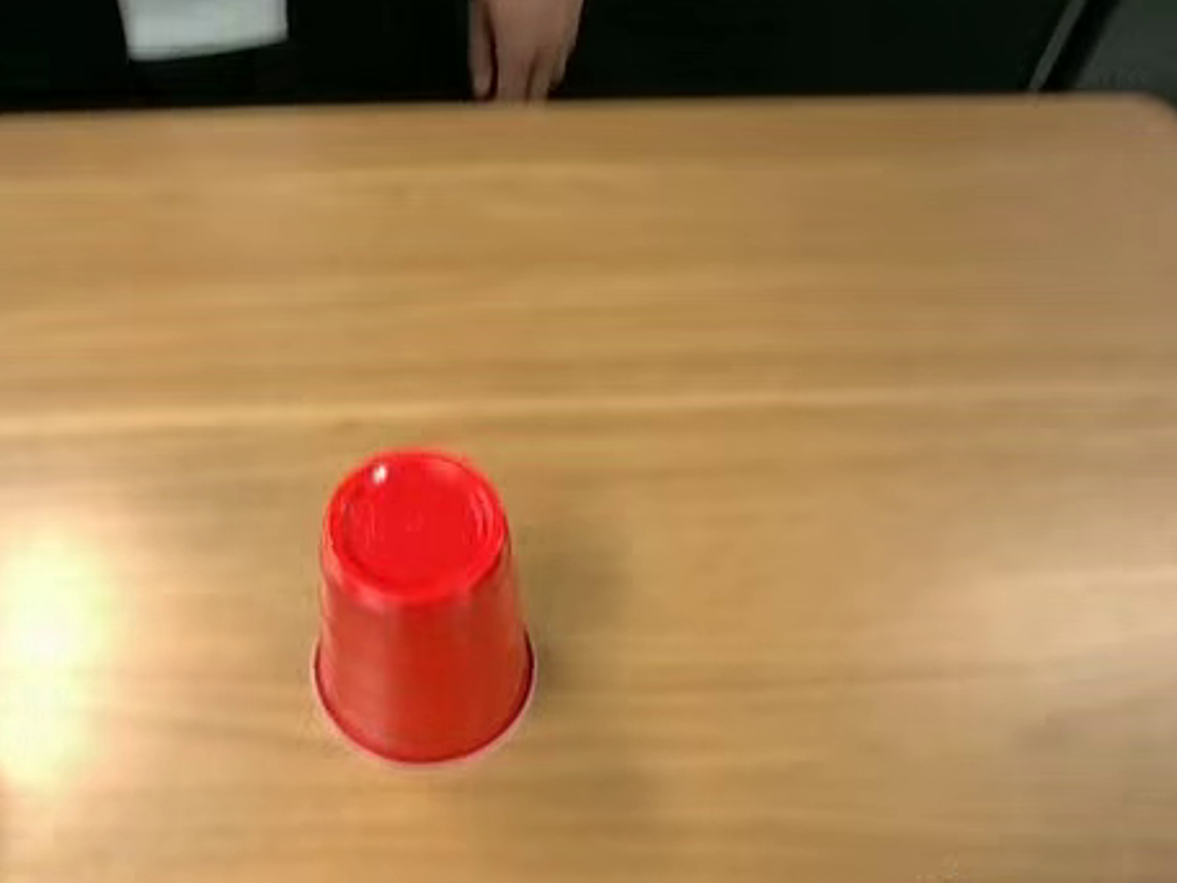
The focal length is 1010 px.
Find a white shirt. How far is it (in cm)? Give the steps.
Pixel: (184, 11)
Endpoints: (125, 12), (282, 12)
Size in the image = 282 - 125 = 157 px
Physical size ≈ 9.5 cm
Distance from the camera = focal length × physical size / size in the image = 1010 × 9.5 / 157 = 61.1 cm
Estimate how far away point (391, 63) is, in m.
0.660
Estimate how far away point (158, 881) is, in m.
0.394
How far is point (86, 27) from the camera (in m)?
0.610
